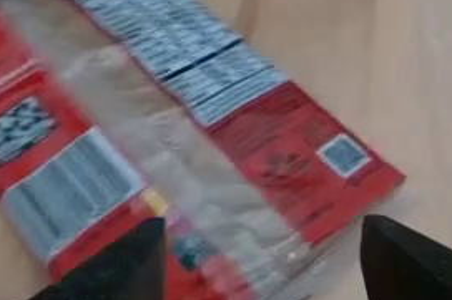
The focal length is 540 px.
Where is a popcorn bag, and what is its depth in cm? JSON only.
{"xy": [125, 118], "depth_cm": 17.9}
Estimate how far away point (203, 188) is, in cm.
16.4
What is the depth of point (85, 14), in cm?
21.0
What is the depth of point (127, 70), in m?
0.191
